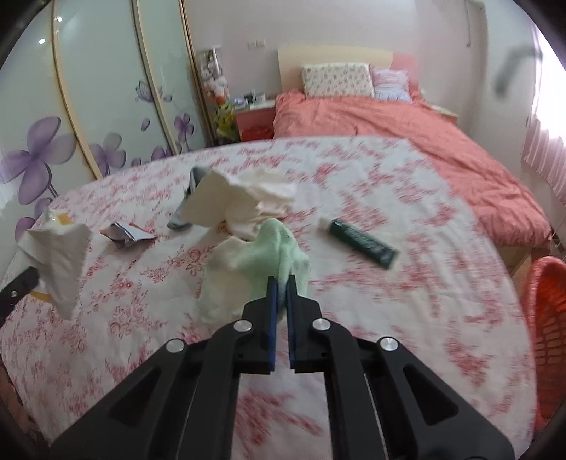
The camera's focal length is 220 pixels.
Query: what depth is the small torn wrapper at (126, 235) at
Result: approx. 21.7 cm
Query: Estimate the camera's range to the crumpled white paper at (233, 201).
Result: approx. 18.3 cm
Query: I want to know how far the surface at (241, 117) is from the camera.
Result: approx. 186.3 cm
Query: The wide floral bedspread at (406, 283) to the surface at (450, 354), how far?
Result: approx. 7.6 cm
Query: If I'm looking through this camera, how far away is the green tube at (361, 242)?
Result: approx. 18.9 cm
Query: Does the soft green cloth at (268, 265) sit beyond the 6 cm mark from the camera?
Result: yes
